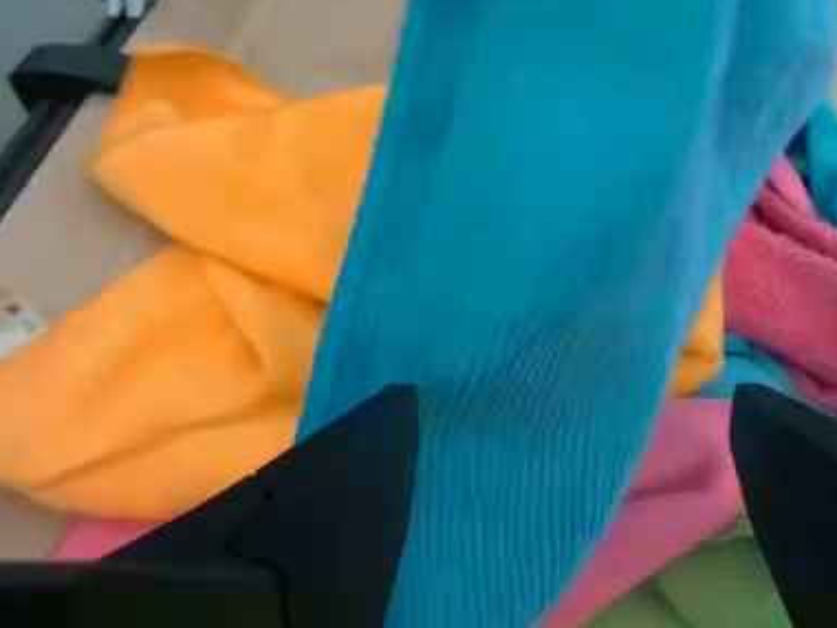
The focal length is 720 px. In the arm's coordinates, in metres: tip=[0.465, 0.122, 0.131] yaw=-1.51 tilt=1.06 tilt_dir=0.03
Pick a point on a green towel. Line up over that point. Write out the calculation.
Green towel: at (697, 626)
Spot straight below the gripper: (567, 479)
Gap right in the picture ≈ 0.042 m
Gap up in the picture ≈ -0.005 m
Picture right, in the arm's axes = (cos(yaw), sin(yaw)) = (cos(-1.51), sin(-1.51)) = (0.061, -0.998)
Picture up, in the arm's axes = (-sin(yaw), cos(yaw)) = (0.998, 0.061)
Move = gap right × picture right + gap up × picture up = 0.042 × (0.061, -0.998) + (-0.005) × (0.998, 0.061) = (-0.002, -0.042) m
Target = tip + move = (0.465, 0.122) + (-0.002, -0.042) = (0.463, 0.080) m
Distance to move = √((-0.002)² + (-0.042)²) = 0.042 m
Lined up before moving (within 0.02 m)? 0.042 ≥ 0.02, so no
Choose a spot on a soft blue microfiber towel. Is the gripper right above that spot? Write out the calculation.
Soft blue microfiber towel: at (620, 53)
Spot straight below the gripper: (567, 479)
Gap right in the picture ≈ 0.005 m
Gap up in the picture ≈ 0.050 m
Picture right, in the arm's axes = (cos(yaw), sin(yaw)) = (cos(-1.51), sin(-1.51)) = (0.061, -0.998)
Picture up, in the arm's axes = (-sin(yaw), cos(yaw)) = (0.998, 0.061)
Move = gap right × picture right + gap up × picture up = 0.005 × (0.061, -0.998) + 0.050 × (0.998, 0.061) = (0.050, -0.002) m
Target = tip + move = (0.465, 0.122) + (0.050, -0.002) = (0.515, 0.120) m
Distance to move = √(0.050² + (-0.002)²) = 0.050 m
Lined up (within 0.02 m)? 0.050 ≥ 0.02, so no
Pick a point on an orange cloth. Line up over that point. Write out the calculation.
Orange cloth: at (139, 406)
Spot straight below the gripper: (567, 479)
Gap right in the picture ≈ -0.132 m
Gap up in the picture ≈ 0.068 m
Picture right, in the arm's axes = (cos(yaw), sin(yaw)) = (cos(-1.51), sin(-1.51)) = (0.061, -0.998)
Picture up, in the arm's axes = (-sin(yaw), cos(yaw)) = (0.998, 0.061)
Move = gap right × picture right + gap up × picture up = -0.132 × (0.061, -0.998) + 0.068 × (0.998, 0.061) = (0.060, 0.136) m
Target = tip + move = (0.465, 0.122) + (0.060, 0.136) = (0.525, 0.258) m
Distance to move = √(0.060² + 0.136²) = 0.149 m
Lined up before moving (within 0.02 m)? 0.149 ≥ 0.02, so no
